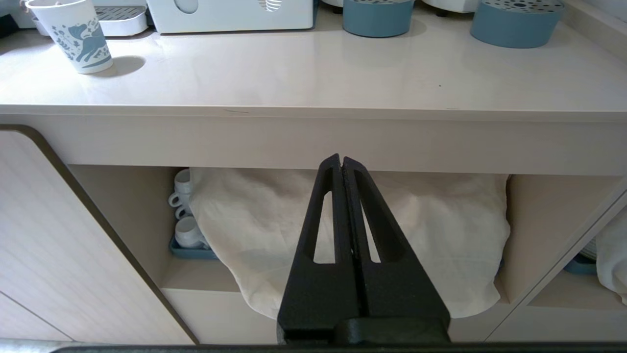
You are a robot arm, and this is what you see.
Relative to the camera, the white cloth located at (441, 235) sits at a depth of 66.9 centimetres.
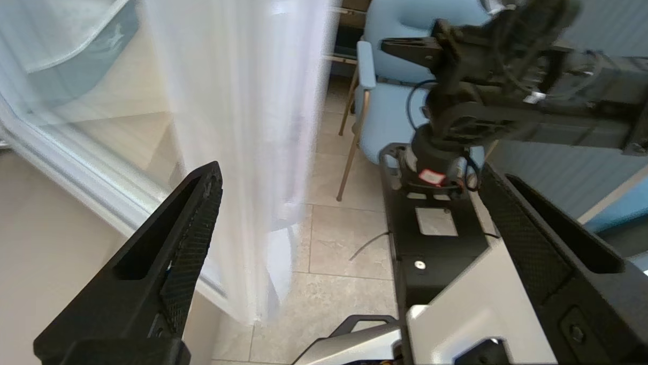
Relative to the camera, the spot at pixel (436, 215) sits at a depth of 56.0 centimetres.
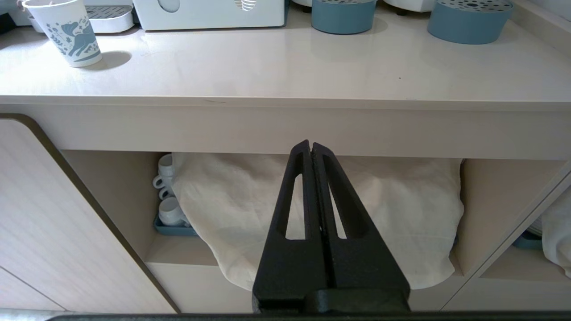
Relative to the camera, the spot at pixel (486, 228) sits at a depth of 62.2 centimetres.
